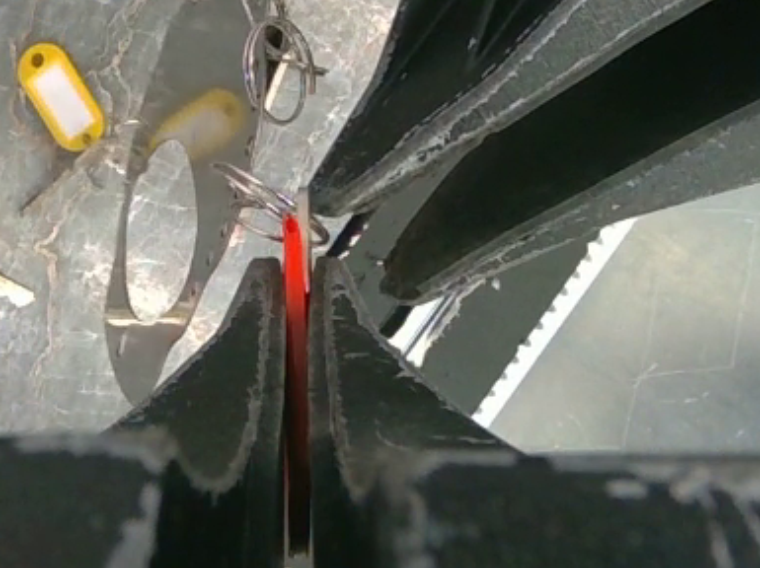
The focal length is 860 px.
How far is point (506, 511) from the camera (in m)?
0.03
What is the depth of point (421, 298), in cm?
15.6
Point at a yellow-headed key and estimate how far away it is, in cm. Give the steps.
Pixel: (62, 95)
Edge pixels: (30, 48), (90, 146)
Size in the image = √((90 - 30)² + (146 - 48)²) = 115 px
Real size ≈ 4.7 cm
Depth = focal length × real size / size in the image = 860 × 4.7 / 115 = 35.1 cm
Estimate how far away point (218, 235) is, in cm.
38.9
